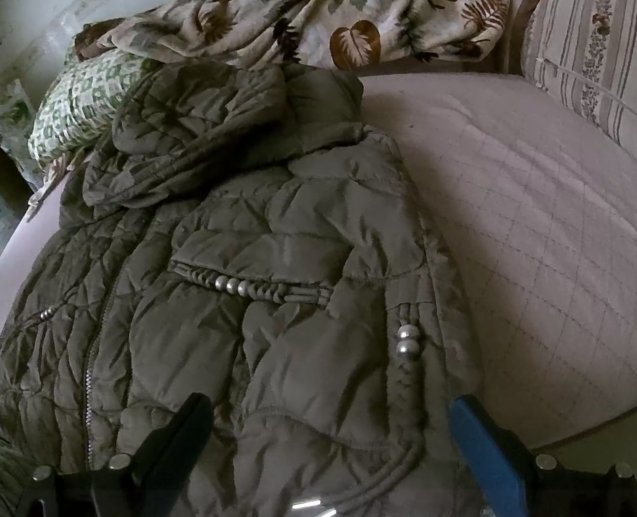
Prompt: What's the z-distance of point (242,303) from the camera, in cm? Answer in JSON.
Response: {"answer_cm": 19.9}

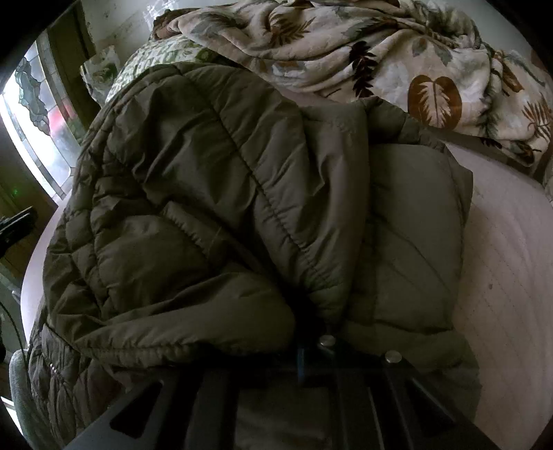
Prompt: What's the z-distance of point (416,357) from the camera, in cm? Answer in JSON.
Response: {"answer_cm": 9.8}

